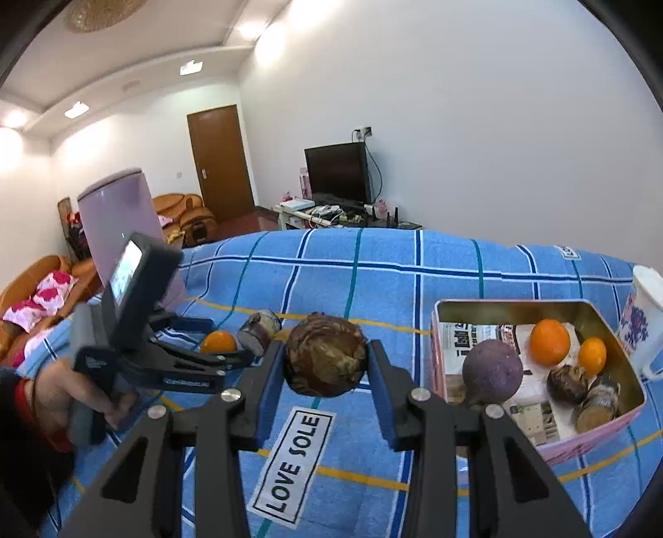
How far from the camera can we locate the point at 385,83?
120.1 centimetres

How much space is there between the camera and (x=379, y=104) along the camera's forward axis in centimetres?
133.3

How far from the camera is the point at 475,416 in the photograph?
0.229ft

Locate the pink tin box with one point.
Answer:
(597,431)

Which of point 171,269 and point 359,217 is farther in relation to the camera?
point 359,217

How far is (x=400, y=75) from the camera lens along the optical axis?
3.555 feet

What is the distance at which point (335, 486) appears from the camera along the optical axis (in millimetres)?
124

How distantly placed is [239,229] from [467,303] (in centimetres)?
376.7

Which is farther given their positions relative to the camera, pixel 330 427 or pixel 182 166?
pixel 182 166

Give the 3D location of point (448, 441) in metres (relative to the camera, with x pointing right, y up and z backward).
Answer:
(0.035, -0.045, -0.055)

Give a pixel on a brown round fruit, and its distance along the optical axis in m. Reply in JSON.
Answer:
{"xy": [326, 359], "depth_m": 0.106}

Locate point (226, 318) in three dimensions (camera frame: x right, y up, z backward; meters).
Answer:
(-0.127, -0.045, -0.314)

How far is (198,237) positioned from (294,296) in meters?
3.207

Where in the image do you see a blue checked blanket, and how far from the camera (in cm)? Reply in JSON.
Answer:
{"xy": [448, 265], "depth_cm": 27.5}

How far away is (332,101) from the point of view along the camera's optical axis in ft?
5.549

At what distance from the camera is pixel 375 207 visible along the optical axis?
1.569m

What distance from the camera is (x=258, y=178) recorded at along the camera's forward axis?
390.2cm

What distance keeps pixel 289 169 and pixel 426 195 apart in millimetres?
1968

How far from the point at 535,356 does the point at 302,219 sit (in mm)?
2123

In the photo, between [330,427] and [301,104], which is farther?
[301,104]
